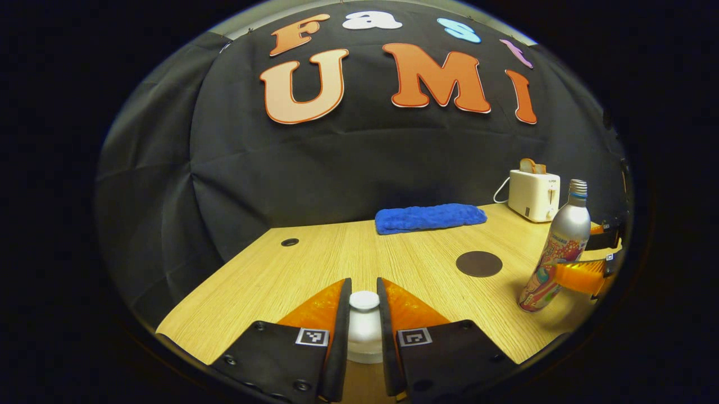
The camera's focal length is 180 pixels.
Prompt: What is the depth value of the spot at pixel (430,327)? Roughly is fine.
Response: 63 mm

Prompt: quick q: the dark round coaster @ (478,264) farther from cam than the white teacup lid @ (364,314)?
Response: yes

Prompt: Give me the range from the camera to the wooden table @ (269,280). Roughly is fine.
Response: 308 mm

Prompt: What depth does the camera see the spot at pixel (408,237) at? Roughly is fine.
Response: 463 mm

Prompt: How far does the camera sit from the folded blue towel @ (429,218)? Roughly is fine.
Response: 487 mm

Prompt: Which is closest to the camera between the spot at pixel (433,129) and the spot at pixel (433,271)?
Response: the spot at pixel (433,271)

